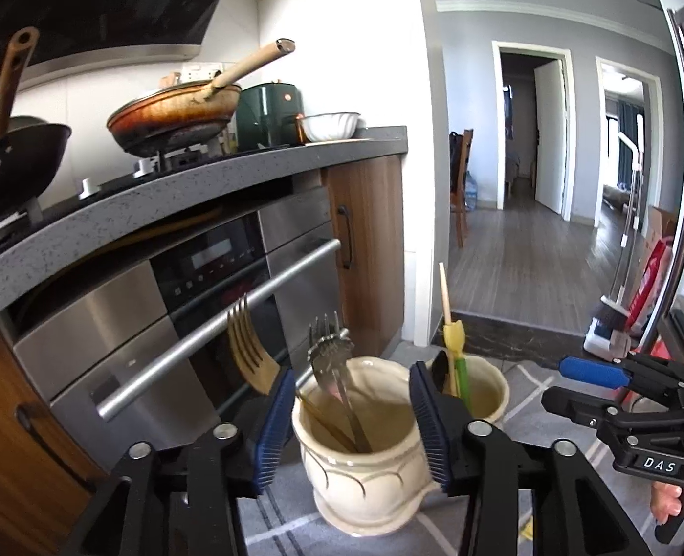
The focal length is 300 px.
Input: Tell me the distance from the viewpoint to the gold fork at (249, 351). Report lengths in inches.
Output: 6.3 inches.
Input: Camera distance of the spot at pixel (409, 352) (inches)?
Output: 45.5 inches.
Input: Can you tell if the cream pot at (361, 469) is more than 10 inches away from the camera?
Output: No.
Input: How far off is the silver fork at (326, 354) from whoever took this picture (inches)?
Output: 6.5 inches.
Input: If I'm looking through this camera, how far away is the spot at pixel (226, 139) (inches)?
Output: 30.3 inches.
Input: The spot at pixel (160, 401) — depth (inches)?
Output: 12.7 inches.
